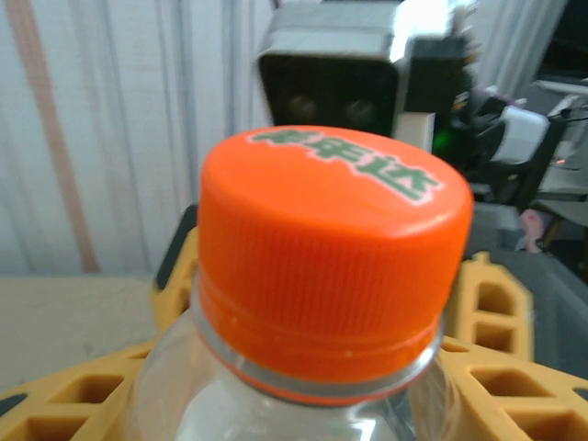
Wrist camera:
* **front-most of point (x=99, y=227), point (x=540, y=41):** Point (x=540, y=41)
* **measured depth of the orange cap at (x=331, y=258):** 45 millimeters
* **sensor-to-point (x=555, y=124) distance:** 410 millimeters
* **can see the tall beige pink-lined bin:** No
